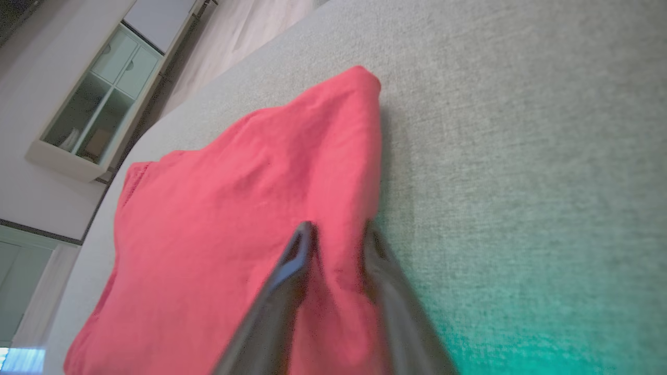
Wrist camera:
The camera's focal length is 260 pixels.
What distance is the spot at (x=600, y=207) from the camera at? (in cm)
approximately 7.2 centimeters
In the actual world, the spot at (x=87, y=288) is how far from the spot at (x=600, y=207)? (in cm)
approximately 45.4 centimeters
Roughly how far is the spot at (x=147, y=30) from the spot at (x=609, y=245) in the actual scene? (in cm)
approximately 258.2 centimeters
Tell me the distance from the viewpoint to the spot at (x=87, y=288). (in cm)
approximately 30.2 centimeters
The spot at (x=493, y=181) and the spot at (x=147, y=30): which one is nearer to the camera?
the spot at (x=493, y=181)
